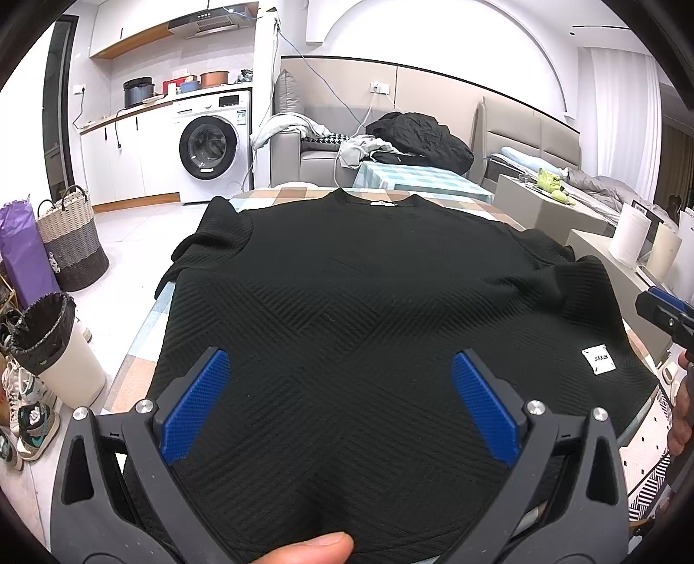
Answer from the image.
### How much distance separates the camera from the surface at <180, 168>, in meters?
about 2.11 m

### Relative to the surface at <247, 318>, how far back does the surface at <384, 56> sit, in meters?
about 1.93 m

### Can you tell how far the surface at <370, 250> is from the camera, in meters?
about 0.41 m

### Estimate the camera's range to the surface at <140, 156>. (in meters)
about 2.00 m

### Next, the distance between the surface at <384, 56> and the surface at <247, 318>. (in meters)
about 3.17 m

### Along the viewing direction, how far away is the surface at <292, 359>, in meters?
about 0.24 m

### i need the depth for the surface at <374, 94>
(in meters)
about 2.40 m

